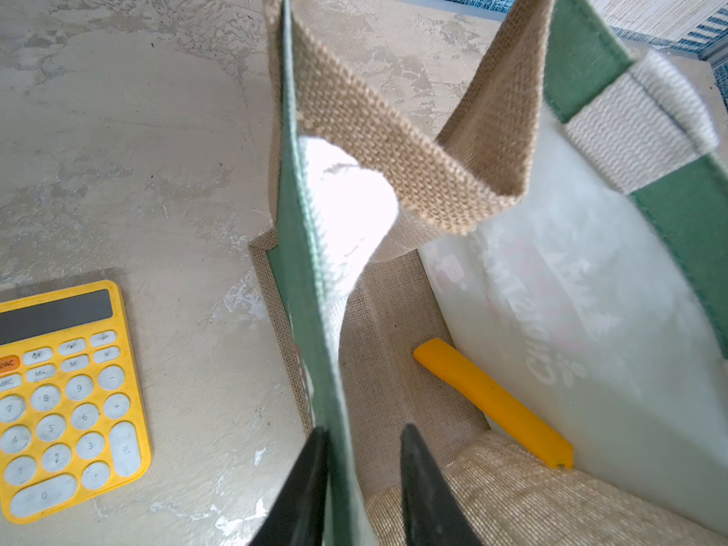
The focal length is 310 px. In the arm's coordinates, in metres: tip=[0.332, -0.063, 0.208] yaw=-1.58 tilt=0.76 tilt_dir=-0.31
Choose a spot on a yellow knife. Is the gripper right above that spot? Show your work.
Yellow knife: at (492, 401)
Spot straight below the gripper: (309, 380)
Error right in the image ≈ 0.146 m
Error up in the image ≈ -0.016 m
Image right, in the arm's axes = (cos(yaw), sin(yaw)) = (cos(-1.58), sin(-1.58)) = (-0.009, -1.000)
Image up, in the arm's axes = (-sin(yaw), cos(yaw)) = (1.000, -0.009)
Move = error right * image right + error up * image up = 0.146 * (-0.009, -1.000) + (-0.016) * (1.000, -0.009) = (-0.017, -0.146) m
Goal = tip + move = (0.332, -0.063) + (-0.017, -0.146) = (0.315, -0.209) m
Length of the move = sqrt((-0.017)^2 + (-0.146)^2) = 0.147 m
Lined up (within 0.02 m)? 0.147 >= 0.02, so no
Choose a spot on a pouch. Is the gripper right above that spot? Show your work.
Pouch: at (417, 156)
Spot straight below the gripper: (309, 380)
Error right in the image ≈ 0.004 m
Error up in the image ≈ 0.071 m
Image right, in the arm's axes = (cos(yaw), sin(yaw)) = (cos(-1.58), sin(-1.58)) = (-0.009, -1.000)
Image up, in the arm's axes = (-sin(yaw), cos(yaw)) = (1.000, -0.009)
Move = error right * image right + error up * image up = 0.004 * (-0.009, -1.000) + 0.071 * (1.000, -0.009) = (0.071, -0.005) m
Goal = tip + move = (0.332, -0.063) + (0.071, -0.005) = (0.403, -0.068) m
Length of the move = sqrt(0.071^2 + (-0.005)^2) = 0.071 m
Lined up (within 0.02 m)? 0.071 >= 0.02, so no
